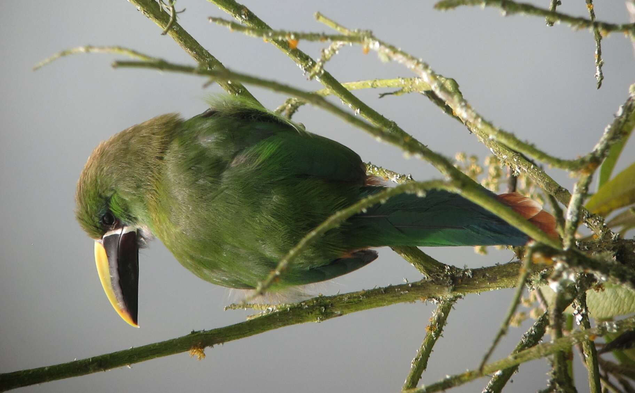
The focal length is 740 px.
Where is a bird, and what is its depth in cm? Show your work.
Location: (258, 203)
Edges: (79, 191), (551, 222)
Span in pixels = sqrt((551 - 79)**2 + (222 - 191)**2) = 473 px
Real span ~ 27.0 cm
Distance from the camera = focal length * real span / span in pixels = 740 * 27.0 / 473 = 42.2 cm
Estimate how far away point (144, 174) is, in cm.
44.5
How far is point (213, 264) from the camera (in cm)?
42.8
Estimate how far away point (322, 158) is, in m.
0.421
